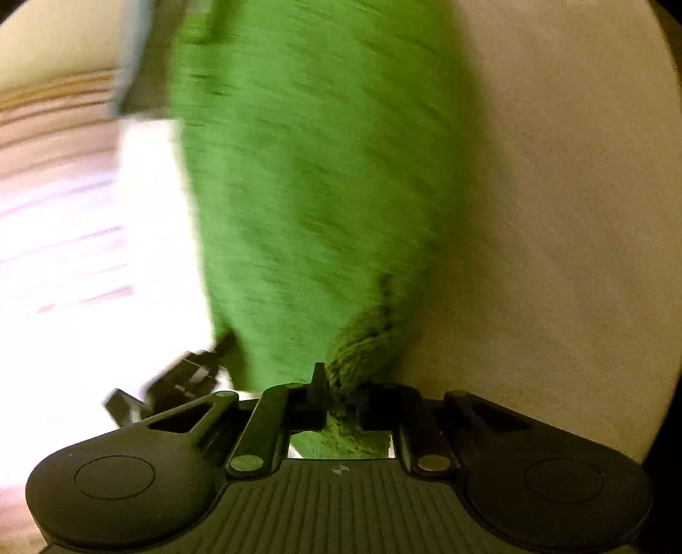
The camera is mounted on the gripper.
The additional distance from the camera to the spot at (167, 67), beyond the spot at (499, 54), is 9.8 in.
The camera is separated from the spot at (408, 289) by 6.4 in.
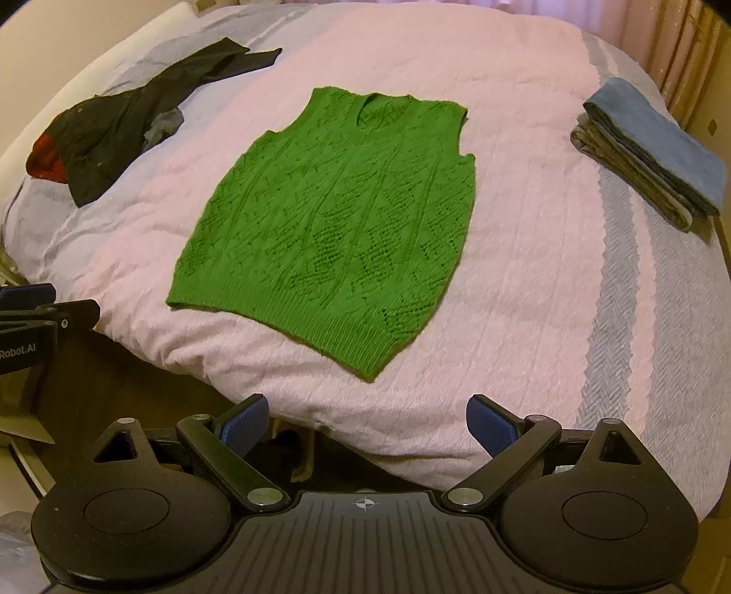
The camera is separated from the spot at (508, 477) by 2.6 in.
